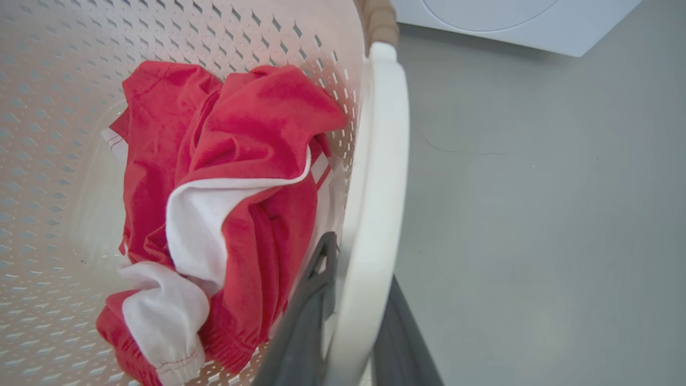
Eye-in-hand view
<question>Guess how far the surface at (432, 232) is from the lens.</question>
<answer>9.0 inches.</answer>
<question>Find the distance between the white appliance at (509, 22) and the camera.</question>
<answer>7.8 inches.</answer>
<question>What's the depth of the surface at (255, 266) in this frame?</question>
<answer>5.6 inches.</answer>
<question>Length of the straight line joining the surface at (625, 246) and the white appliance at (509, 22)?</question>
<answer>8.1 inches.</answer>
